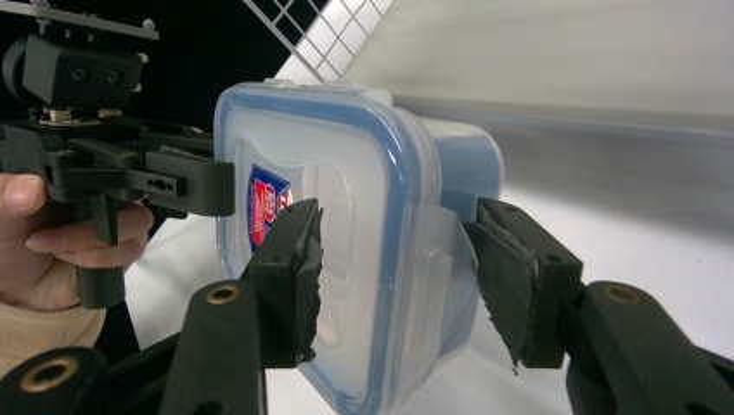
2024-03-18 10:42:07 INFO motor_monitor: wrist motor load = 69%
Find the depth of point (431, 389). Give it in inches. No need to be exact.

7 in

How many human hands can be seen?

There is one human hand in view.

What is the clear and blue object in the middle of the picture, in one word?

Container

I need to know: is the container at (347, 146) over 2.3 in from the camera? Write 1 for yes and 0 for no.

1

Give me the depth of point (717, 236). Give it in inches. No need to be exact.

5 in

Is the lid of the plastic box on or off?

It is on.

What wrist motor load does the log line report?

69%

